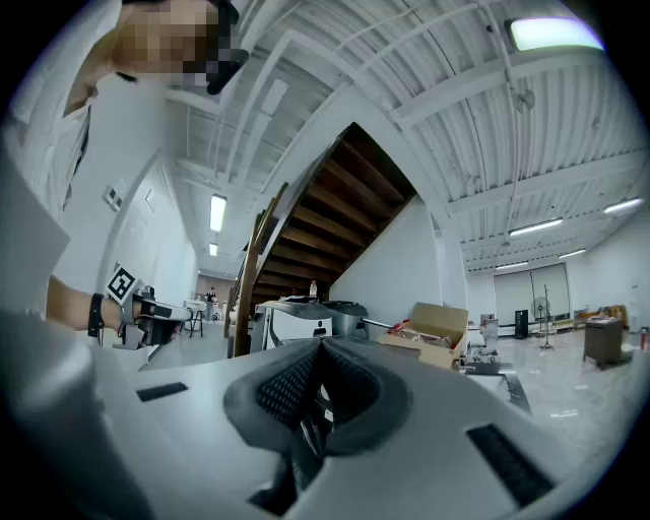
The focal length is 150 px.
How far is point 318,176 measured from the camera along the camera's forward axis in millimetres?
1317

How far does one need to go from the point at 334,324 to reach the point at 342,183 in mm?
1460

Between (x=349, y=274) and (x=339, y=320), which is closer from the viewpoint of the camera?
(x=339, y=320)

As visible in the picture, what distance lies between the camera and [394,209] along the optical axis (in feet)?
6.02

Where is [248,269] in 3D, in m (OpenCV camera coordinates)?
(-1.056, 0.099, 1.975)

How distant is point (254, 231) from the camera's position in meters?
2.10

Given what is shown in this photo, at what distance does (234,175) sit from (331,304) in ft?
5.92

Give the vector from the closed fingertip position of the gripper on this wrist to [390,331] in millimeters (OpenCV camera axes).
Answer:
(515, 486, 980)

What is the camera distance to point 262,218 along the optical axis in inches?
77.46

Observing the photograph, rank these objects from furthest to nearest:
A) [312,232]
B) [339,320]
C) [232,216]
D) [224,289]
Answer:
[224,289] → [232,216] → [312,232] → [339,320]

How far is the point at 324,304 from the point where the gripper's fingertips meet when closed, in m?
1.67

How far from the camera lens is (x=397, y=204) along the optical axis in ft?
5.94

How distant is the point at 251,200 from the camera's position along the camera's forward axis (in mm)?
2106

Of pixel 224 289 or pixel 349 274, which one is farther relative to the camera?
pixel 224 289

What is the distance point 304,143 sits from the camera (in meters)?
1.09

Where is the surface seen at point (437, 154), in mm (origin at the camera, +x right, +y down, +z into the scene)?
(1153, -1111, 1181)

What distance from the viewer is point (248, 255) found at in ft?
6.56

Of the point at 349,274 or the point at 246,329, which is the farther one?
the point at 349,274

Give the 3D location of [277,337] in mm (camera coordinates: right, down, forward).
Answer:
(-357, 566, 1060)

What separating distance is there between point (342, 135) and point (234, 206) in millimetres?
2070

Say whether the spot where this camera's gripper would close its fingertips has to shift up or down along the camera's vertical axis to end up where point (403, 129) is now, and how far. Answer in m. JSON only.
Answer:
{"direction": "up", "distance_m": 1.081}

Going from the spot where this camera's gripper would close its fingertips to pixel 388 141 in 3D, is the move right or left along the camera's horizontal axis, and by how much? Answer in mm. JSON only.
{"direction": "right", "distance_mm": 521}

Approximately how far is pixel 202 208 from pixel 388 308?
11.336ft

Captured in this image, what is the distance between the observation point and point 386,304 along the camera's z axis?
1.79 metres

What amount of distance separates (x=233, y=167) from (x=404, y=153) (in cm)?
166.2

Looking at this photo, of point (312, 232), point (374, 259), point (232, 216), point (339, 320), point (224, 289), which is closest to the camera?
point (339, 320)

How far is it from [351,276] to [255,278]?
1374 millimetres
